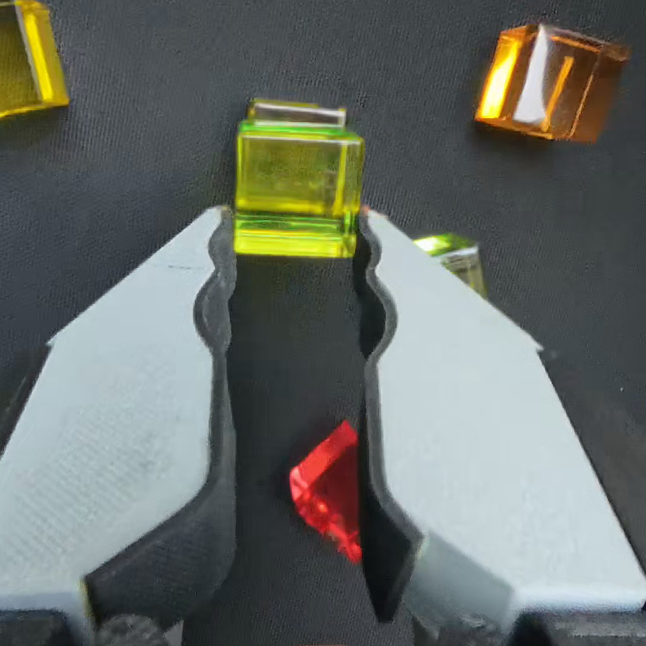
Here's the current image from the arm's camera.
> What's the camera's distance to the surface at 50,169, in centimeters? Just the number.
17.4
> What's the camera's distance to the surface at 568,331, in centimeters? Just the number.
20.8
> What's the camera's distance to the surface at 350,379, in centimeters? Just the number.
20.0
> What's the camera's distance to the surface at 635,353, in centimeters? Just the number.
21.4
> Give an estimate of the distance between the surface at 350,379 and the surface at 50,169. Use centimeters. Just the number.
10.4
